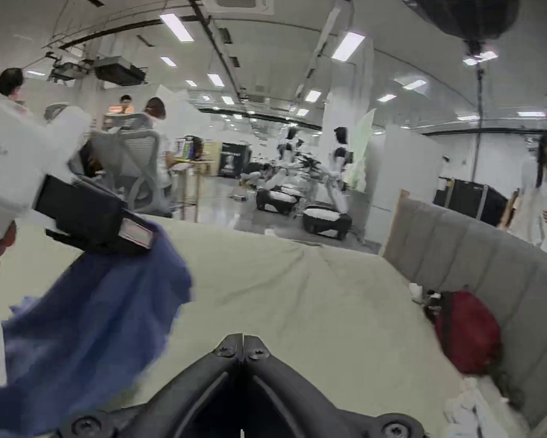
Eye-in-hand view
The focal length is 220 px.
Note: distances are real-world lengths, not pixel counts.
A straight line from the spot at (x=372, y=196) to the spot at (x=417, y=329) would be 284 cm long.
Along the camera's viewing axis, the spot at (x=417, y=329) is 53 cm out.
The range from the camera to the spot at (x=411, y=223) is 82 cm.
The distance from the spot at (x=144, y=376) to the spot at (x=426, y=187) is 388 cm.
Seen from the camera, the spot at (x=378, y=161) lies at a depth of 298 cm.
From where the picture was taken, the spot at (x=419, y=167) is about 294 cm away.
